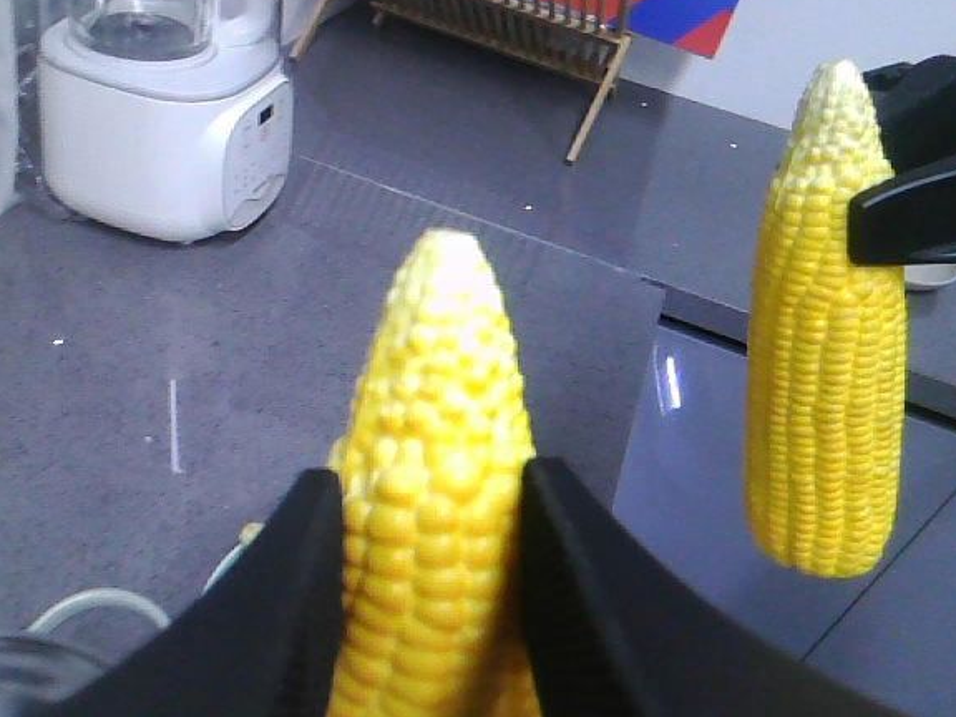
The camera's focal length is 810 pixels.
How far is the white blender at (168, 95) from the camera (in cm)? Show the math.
Real span ≈ 22.0 cm
Endpoints: (40, 95), (291, 95)
Apparent span = 291 - 40 = 251 px
Depth = focal length × real span / apparent span = 810 × 22.0 / 251 = 71.0 cm
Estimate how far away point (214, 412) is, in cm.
61.6
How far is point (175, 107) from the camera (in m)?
0.647
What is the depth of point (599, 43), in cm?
113.3
